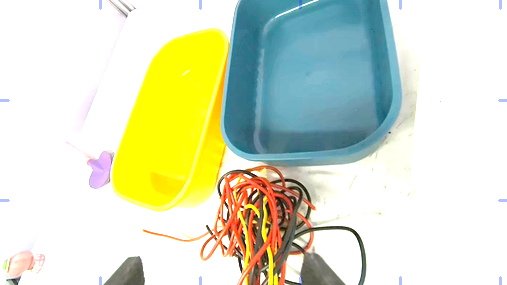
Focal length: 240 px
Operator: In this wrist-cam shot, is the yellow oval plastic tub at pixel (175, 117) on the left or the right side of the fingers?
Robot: Left
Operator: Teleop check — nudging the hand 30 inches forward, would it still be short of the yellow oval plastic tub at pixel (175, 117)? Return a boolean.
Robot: False
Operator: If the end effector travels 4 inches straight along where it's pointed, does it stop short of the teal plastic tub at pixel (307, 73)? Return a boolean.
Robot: True
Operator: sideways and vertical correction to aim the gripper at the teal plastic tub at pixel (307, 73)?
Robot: 4.5 inches right / 0.5 inches up
